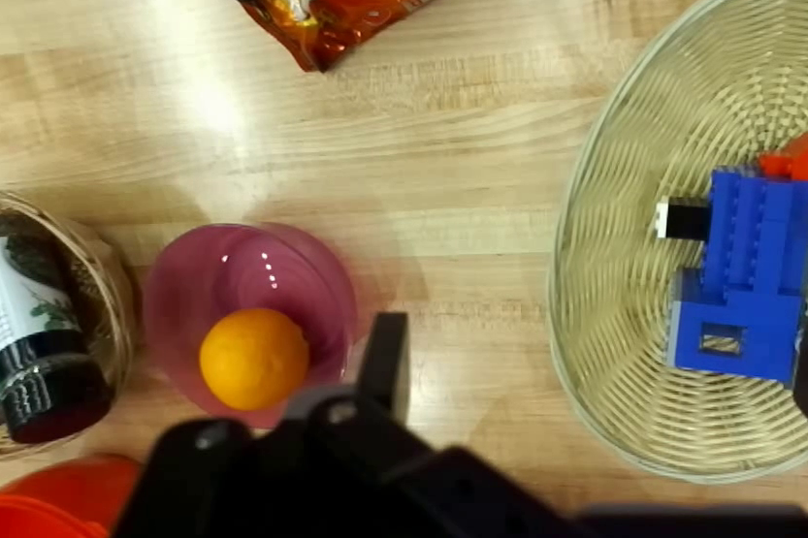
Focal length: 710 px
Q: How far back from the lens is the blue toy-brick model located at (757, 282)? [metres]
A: ~0.293 m
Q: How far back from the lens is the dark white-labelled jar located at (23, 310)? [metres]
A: ~0.378 m
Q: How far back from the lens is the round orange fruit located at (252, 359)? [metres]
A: ~0.362 m
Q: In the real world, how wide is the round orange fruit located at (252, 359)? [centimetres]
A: ~5.7 cm
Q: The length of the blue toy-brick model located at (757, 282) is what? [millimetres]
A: ~86 mm
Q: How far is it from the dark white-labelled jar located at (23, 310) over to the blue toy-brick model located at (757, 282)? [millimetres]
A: ~366 mm
